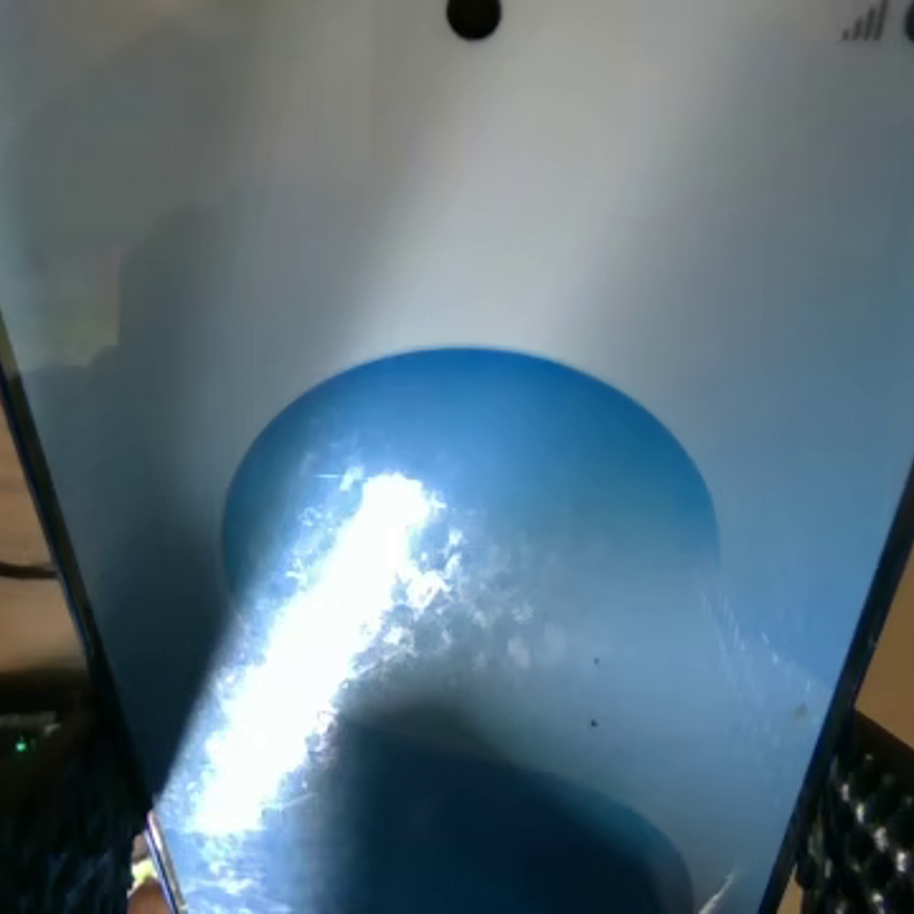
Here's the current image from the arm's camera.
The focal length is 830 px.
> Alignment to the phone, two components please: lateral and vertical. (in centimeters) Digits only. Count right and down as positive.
(0.2, -5.6)
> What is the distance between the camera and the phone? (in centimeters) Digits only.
6.5
